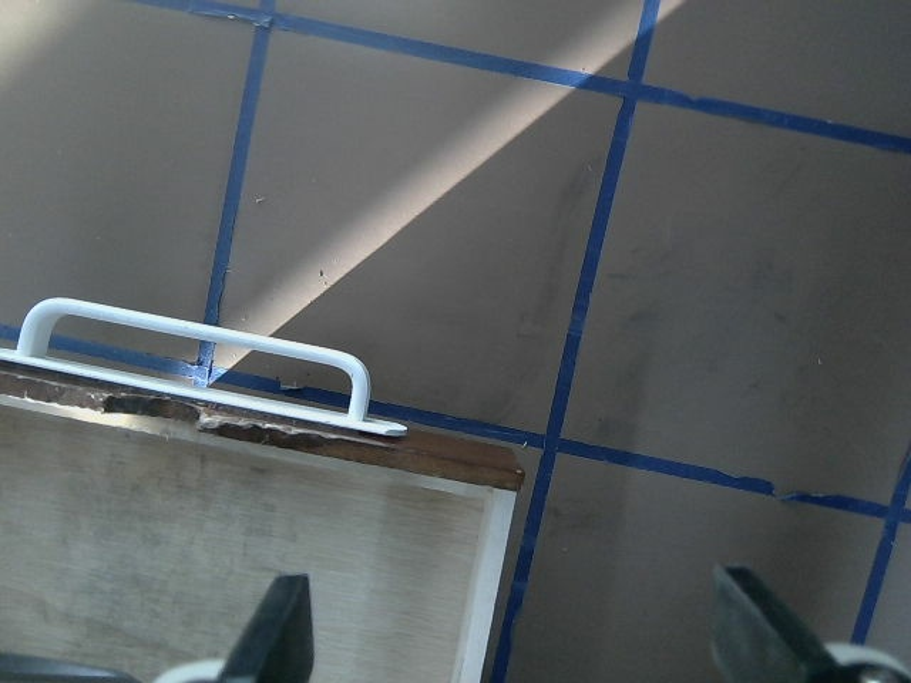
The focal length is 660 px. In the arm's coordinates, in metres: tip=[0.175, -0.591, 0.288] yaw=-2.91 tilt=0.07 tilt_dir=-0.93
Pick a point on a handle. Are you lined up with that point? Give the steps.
Handle: pixel (39, 323)
Where the gripper would land: (498, 473)
Error right in the picture ≈ -0.211 m
Error up in the picture ≈ 0.065 m
Picture right, in the arm's axes = (cos(yaw), sin(yaw)) = (cos(-2.91), sin(-2.91)) = (-0.973, -0.230)
Picture up, in the arm's axes = (-sin(yaw), cos(yaw)) = (0.230, -0.973)
Move = error right × picture right + error up × picture up = -0.211 × (-0.973, -0.230) + 0.065 × (0.230, -0.973) = (0.220, -0.015) m
New position = tip + move = (0.175, -0.591) + (0.220, -0.015) = (0.395, -0.606) m
Distance to move = √(0.220² + (-0.015)²) = 0.221 m
Lined up (within 0.02 m)? 0.221 ≥ 0.02, so no
